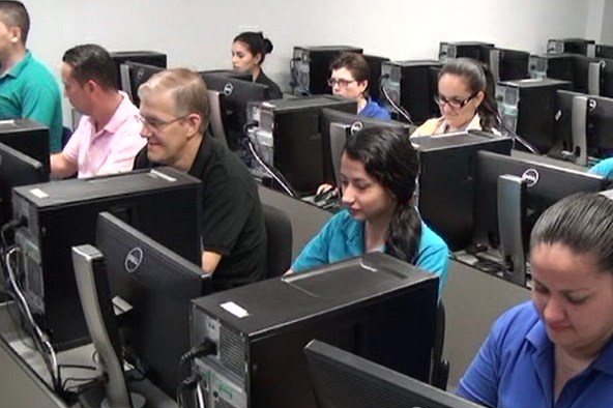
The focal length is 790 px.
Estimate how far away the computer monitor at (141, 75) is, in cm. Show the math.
Edges: (119, 68), (164, 68)
Real size ≈ 26.3 cm
Apparent size = 164 − 119 = 45 px
Distance from the camera = focal length × real size ÷ apparent size = 790 × 26.3 ÷ 45 = 461.7 cm
